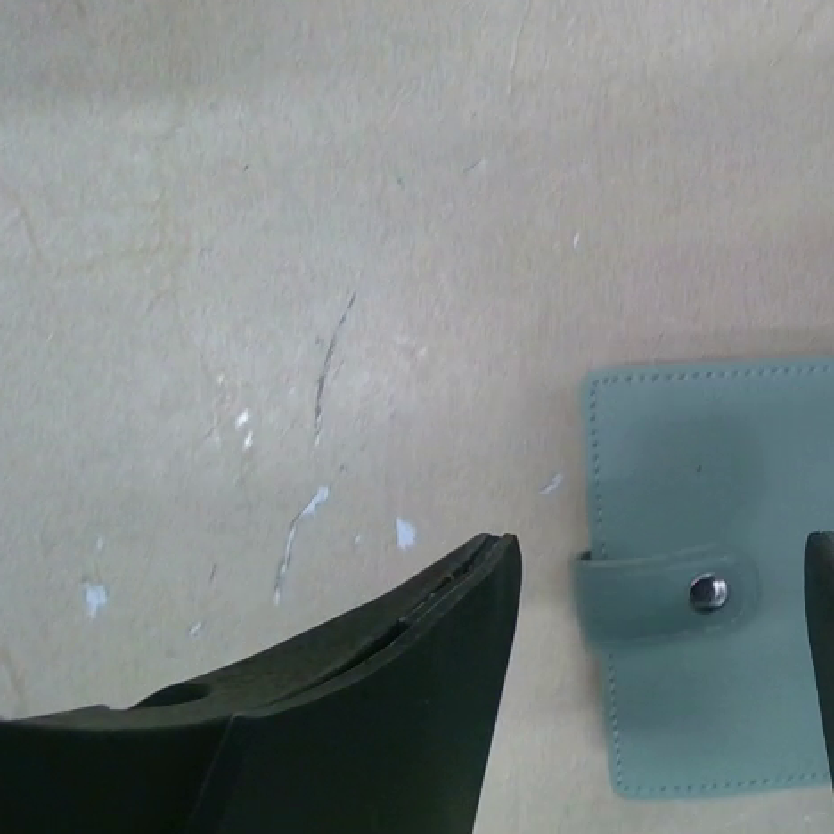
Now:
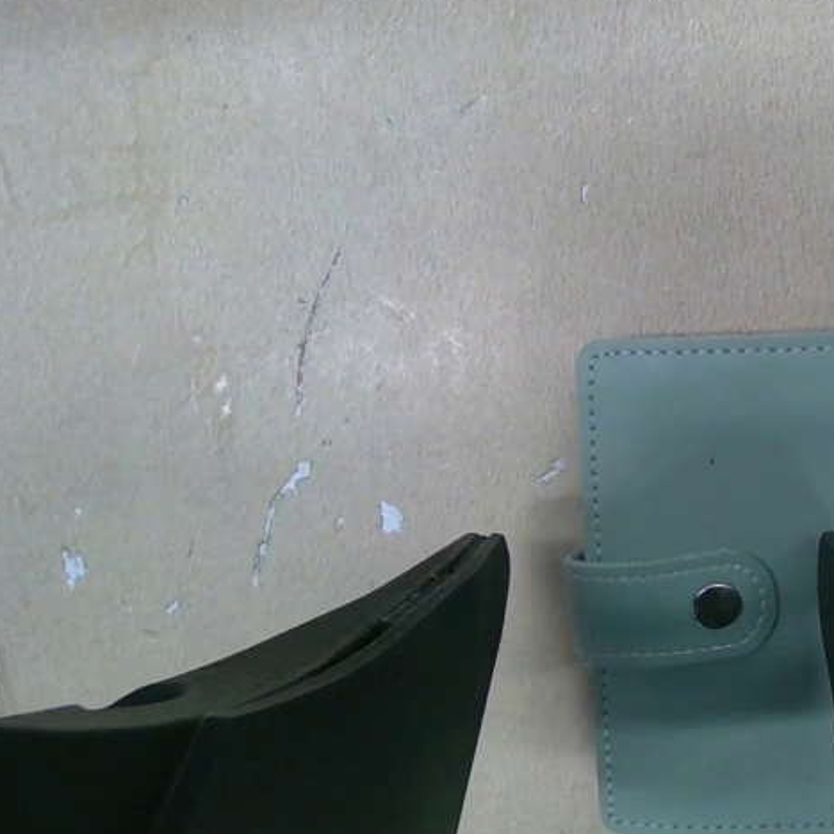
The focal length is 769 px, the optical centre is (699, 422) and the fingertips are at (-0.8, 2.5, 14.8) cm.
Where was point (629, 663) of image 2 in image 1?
[633, 647]
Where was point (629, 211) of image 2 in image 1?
[615, 257]
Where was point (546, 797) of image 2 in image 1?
[552, 778]
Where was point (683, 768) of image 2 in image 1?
[683, 737]
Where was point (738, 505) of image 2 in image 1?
[723, 506]
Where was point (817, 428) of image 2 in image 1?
[785, 439]
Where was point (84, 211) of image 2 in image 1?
[108, 262]
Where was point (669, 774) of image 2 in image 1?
[671, 743]
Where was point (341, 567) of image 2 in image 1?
[359, 581]
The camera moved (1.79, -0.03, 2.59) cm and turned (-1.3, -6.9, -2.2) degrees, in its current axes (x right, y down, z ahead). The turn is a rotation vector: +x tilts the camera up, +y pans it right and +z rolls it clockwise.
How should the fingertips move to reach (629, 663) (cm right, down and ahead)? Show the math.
In image 1: (633, 647)
Lens distortion: small
Corrected for the turn = (633, 647) rotated by (1.3, 6.9, 2.2) degrees = (718, 626)
Disparity in x = 718 - 629 = 89 px
Pixels from centre = 718 - 699 = 19 px
Depth = (focal length * move right - pixels from centre * move ahead) / disparity = (769 * 1.79 - 19 * 2.59) / 89 = (1376.51 - 49.21) / 89 = 1327.3 / 89 = 14.9 cm
Right of the camera = (x - centre x) * depth / focal length = (629 - 699) * 14.9 / 769 = -1.4 cm
Down from the camera = (y - centre y) * depth / focal length = (663 - 422) * 14.9 / 769 = 4.7 cm
Offset = (right, down, depth) - fingertips = (-1.4, 4.7, 14.9) - (-0.8, 2.5, 14.8) = (-0.6, 2.2, 0.1) cm
Would closing now pinch that exact spot? maybe
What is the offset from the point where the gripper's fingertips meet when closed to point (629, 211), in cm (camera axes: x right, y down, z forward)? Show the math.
In image 1: (615, 257)
Lens distortion: small
Corrected for the turn = (615, 257) rotated by (1.3, 6.9, 2.2) degrees = (714, 238)
Disparity in x = 714 - 629 = 85 px
Pixels from centre = 714 - 699 = 15 px
Depth = (focal length * move right - pixels from centre * move ahead) / disparity = (769 * 1.79 - 15 * 2.59) / 85 = (1376.51 - 38.85) / 85 = 1337.66 / 85 = 15.7 cm
Right of the camera = (x - centre x) * depth / focal length = (629 - 699) * 15.7 / 769 = -1.4 cm
Down from the camera = (y - centre y) * depth / focal length = (211 - 422) * 15.7 / 769 = -4.3 cm
Offset = (right, down, depth) - fingertips = (-1.4, -4.3, 15.7) - (-0.8, 2.5, 14.8) = (-0.6, -6.8, 0.9) cm
Would closing now pinch that exact spot? no
